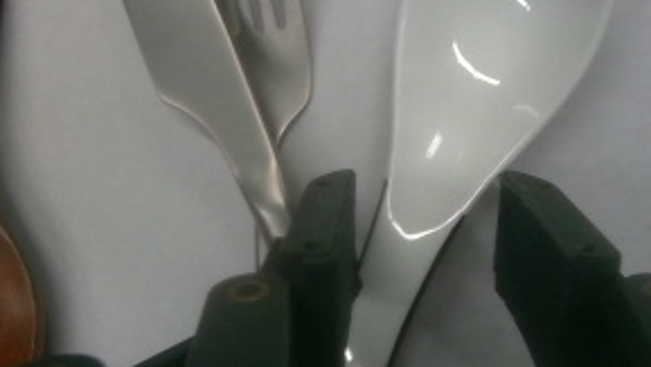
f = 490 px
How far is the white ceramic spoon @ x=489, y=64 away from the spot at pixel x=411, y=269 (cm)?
Approx. 4.5 cm.

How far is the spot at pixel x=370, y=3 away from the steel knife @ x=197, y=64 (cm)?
Approx. 4.4 cm.

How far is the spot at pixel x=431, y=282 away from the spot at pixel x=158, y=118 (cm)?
Approx. 8.1 cm.

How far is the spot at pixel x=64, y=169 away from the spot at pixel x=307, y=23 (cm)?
Approx. 7.6 cm.

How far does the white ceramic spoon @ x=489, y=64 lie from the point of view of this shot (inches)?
Approx. 3.8 in.

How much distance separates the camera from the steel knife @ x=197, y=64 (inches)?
Approx. 4.5 in.

